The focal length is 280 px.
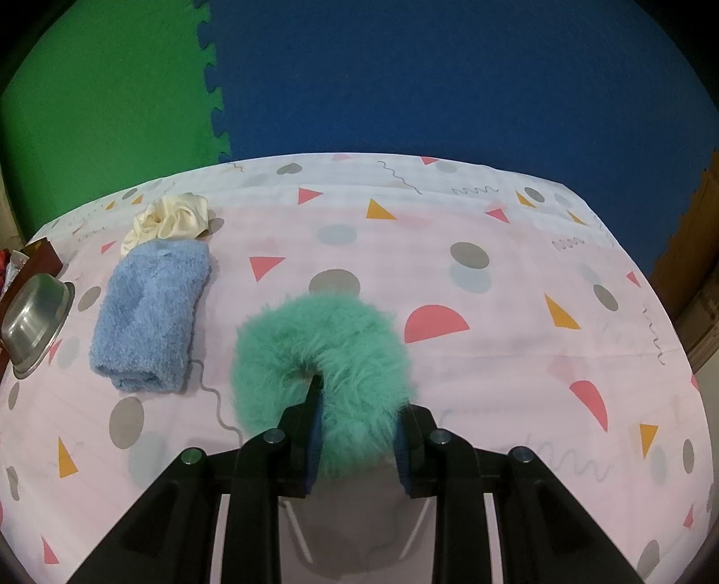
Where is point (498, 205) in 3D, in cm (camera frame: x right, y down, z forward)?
(15.5, -11.3, 25.4)

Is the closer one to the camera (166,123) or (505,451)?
(505,451)

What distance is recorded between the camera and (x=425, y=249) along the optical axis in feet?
0.64

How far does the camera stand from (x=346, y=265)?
0.18 meters

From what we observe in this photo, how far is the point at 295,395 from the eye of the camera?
0.11 meters

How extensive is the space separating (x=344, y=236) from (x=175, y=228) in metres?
0.14

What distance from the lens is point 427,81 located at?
25.0cm

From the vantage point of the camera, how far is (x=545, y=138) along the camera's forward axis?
0.909 feet

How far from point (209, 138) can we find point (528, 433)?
0.48 meters

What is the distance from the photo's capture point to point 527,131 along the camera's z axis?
277 mm

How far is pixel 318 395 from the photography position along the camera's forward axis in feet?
0.32

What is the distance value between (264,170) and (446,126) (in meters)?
0.24

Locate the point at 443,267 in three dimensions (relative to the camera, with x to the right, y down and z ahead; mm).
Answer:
(62, -30, 184)

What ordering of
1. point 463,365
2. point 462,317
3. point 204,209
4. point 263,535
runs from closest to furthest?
point 263,535
point 463,365
point 462,317
point 204,209

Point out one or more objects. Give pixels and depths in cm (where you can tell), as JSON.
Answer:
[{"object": "fluffy teal ring-shaped scrunchie", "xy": [315, 351]}, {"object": "folded light blue fluffy towel", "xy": [148, 315], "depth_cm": 12.1}, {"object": "cream satin scrunchie", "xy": [169, 218], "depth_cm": 18.5}]

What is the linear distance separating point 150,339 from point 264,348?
6.4 cm

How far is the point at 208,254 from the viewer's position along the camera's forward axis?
0.17 m

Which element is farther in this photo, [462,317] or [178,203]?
[178,203]
